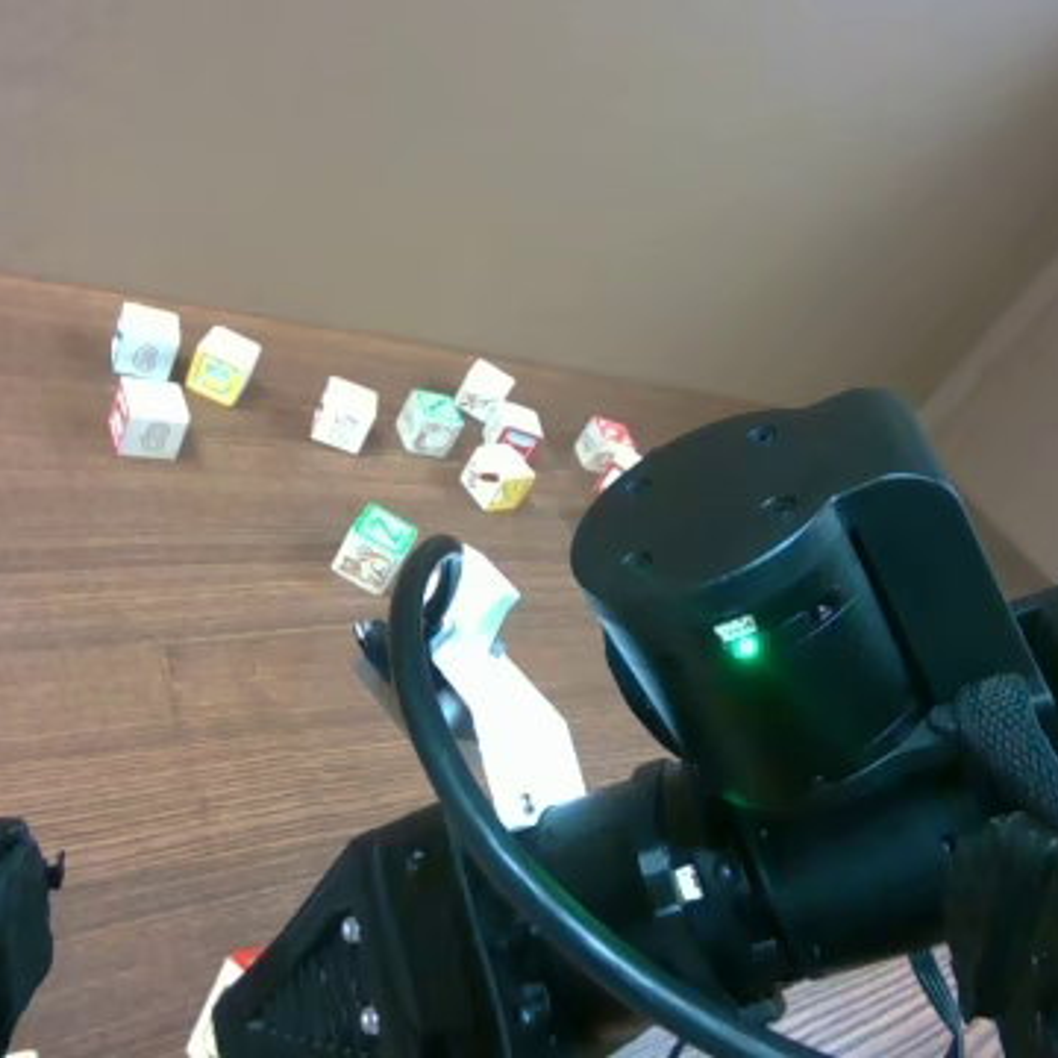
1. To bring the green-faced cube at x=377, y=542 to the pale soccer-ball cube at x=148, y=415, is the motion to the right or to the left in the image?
left
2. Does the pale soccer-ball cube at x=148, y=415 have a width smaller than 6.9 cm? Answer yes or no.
Yes.
